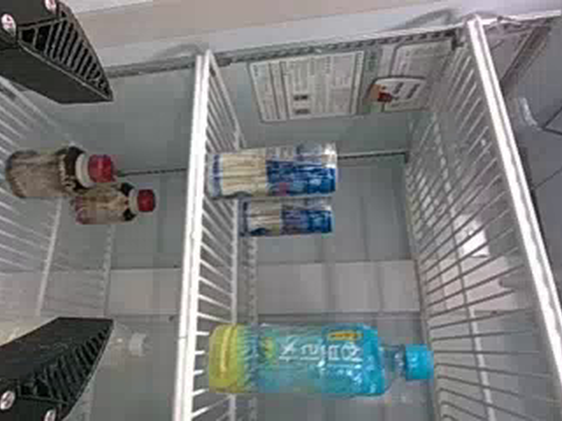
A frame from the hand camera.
Prompt: closer to camera: the surface at column 466, row 185 or the surface at column 324, row 230?
Response: the surface at column 466, row 185

Prompt: Which one is more distant from the lens: the surface at column 299, row 58 or the surface at column 176, row 279?
Response: the surface at column 176, row 279

Prompt: How far is it from the surface at column 299, row 58 over to the surface at column 324, row 230?
Response: 227 millimeters

Prompt: What's the range from the camera to the surface at column 171, row 42?
Response: 432 millimeters

Prompt: Checking: how far is the surface at column 18, row 30 from my camera right now?
Response: 114 millimeters

Prompt: camera to the surface at column 441, row 204 distance pls
Response: 523 millimeters

Prompt: How much is the distance from the surface at column 176, row 279 to the surface at column 171, row 42?
Response: 414 millimeters

Prompt: Any idea how far the surface at column 441, row 204 is from the surface at column 18, row 30?
Response: 506 millimeters

